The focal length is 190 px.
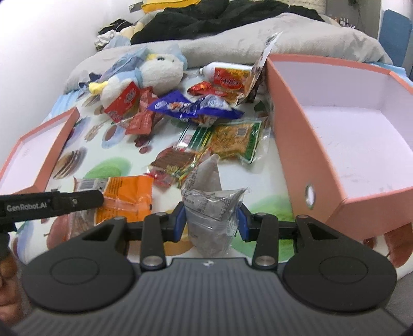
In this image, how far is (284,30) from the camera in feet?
1.798

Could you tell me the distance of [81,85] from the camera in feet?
1.503

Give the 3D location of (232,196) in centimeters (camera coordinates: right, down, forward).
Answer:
(1.4, 2.4, 12.6)

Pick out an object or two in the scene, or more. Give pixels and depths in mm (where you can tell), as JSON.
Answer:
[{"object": "clear grey packet", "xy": [210, 206]}, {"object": "deep pink box", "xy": [335, 134], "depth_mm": 302}, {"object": "plush toy", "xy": [154, 72], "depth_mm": 408}]

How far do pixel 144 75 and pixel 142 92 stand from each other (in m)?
0.042

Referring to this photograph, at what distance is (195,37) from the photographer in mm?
587

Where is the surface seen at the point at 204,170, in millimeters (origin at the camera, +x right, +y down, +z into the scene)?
(-5, 8, 154)

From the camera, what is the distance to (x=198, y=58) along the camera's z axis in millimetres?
528

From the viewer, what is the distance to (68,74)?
112.1cm

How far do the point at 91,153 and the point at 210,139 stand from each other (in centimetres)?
27.3

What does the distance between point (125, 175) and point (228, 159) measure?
7.19 inches

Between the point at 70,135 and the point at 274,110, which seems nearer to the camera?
the point at 274,110

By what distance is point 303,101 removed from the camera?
1.179 ft

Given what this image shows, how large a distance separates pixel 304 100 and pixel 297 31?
40.9 cm

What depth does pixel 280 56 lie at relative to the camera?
29.6 centimetres

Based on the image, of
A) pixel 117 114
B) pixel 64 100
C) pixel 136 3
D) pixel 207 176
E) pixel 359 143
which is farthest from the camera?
pixel 136 3

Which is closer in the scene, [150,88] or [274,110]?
[274,110]

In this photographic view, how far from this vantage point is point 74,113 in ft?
1.532
